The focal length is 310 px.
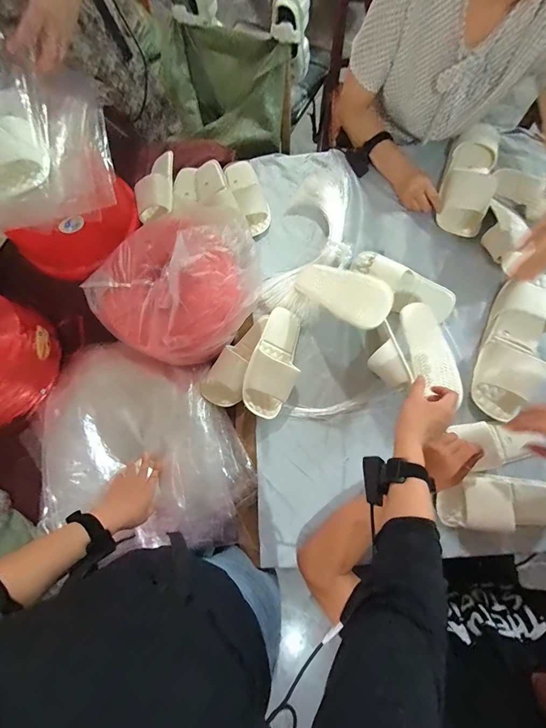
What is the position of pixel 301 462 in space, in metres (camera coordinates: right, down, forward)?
(0.060, 0.208, 0.653)

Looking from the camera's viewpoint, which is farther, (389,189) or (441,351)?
(389,189)

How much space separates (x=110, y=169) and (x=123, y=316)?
0.803ft

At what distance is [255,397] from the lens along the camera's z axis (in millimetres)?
628

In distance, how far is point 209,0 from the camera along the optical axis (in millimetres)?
938

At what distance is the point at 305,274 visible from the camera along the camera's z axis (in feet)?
2.296

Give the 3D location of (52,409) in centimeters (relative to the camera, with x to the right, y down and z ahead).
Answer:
(-45.9, 9.5, 64.3)

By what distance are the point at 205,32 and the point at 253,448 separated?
1269 millimetres

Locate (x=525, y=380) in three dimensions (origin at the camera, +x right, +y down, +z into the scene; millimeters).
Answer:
(482, 31, 591)

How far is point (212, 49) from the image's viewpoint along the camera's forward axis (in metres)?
1.019

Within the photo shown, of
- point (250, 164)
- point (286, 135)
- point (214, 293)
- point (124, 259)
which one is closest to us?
point (214, 293)

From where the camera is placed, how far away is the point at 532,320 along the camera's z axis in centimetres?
64.0

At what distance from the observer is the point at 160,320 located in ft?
1.862

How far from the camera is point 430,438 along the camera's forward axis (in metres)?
0.491

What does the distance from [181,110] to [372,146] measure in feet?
2.318

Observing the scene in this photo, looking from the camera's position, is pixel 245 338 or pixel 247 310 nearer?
pixel 247 310

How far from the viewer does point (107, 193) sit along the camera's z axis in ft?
1.651

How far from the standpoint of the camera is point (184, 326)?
55.9 centimetres

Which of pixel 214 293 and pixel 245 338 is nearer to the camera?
pixel 214 293

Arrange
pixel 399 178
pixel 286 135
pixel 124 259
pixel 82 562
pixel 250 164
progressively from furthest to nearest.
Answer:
pixel 286 135, pixel 250 164, pixel 399 178, pixel 124 259, pixel 82 562

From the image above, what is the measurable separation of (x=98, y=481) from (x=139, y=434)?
112 mm

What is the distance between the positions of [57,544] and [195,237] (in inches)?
20.41

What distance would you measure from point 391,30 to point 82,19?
0.598m
